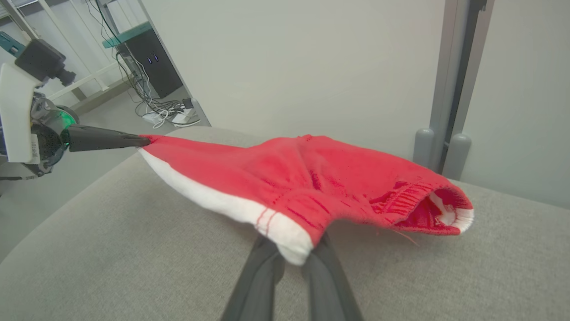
1. At what distance from the camera does the surface at [554, 149] appear? Tell me briefly.
Around 42.5 cm.
2. How far back from the lens is the surface at [324, 49]? Answer in a sentence.
That's 61.2 cm.
3. Work out how far the surface at [489, 243] is from the camera's viewpoint. Answer in a sentence.
The surface at [489, 243] sits about 21.1 cm away.
4. which one is more distant the surface at [501, 251] or the surface at [142, 226]
Answer in a sentence.
I'd go with the surface at [142, 226].
5. Looking at this photo, what's the depth of the surface at [214, 4]? Tell me briefly.
Roughly 74.4 cm.
6. The surface at [356, 137] is how far from the camera? Answer in a sentence.
The surface at [356, 137] sits about 71.0 cm away.
